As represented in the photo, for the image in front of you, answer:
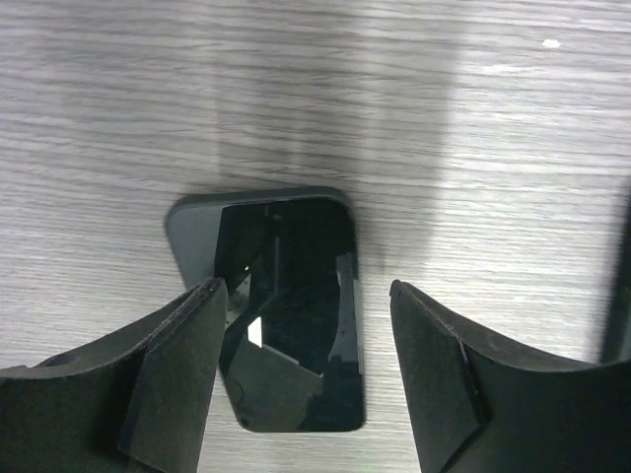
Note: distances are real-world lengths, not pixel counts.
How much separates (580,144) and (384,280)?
0.280 ft

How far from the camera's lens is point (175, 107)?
0.126 metres

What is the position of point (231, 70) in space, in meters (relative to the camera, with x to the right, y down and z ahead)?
(-0.027, -0.052, 0.120)

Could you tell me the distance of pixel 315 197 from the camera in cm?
13.9

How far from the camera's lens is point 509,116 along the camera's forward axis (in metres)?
0.125

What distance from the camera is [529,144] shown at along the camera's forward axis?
0.130m

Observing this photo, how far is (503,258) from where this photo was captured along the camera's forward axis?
15.6 cm

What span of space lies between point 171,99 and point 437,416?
121 mm

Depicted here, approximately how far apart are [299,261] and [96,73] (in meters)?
0.094

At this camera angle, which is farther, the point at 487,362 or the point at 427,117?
the point at 427,117

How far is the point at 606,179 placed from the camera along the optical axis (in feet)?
0.446

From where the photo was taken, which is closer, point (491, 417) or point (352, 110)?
point (491, 417)

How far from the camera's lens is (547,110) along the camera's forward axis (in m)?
0.124

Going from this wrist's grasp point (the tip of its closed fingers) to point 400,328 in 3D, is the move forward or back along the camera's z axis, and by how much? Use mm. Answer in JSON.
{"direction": "back", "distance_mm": 19}

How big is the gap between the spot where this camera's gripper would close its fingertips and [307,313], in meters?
0.023

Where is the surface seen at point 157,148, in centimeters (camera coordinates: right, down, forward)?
(-5.5, -3.1, 13.4)

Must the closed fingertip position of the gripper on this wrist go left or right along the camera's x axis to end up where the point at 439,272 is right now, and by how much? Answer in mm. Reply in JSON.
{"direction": "right", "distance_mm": 54}

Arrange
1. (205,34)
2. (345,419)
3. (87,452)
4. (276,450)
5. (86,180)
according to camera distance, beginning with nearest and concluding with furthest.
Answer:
(87,452) → (205,34) → (86,180) → (345,419) → (276,450)

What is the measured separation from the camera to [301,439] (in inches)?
9.10

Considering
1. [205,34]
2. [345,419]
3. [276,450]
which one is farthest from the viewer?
[276,450]

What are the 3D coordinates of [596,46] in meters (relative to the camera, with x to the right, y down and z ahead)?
(0.083, -0.057, 0.114)

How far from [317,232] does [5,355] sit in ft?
0.586

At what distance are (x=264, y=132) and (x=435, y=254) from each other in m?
0.082

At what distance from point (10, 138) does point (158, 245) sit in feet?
0.202

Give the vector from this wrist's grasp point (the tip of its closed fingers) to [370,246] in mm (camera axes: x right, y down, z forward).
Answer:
(25, -15, 5)

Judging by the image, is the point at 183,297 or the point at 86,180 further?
the point at 86,180

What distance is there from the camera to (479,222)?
147 mm
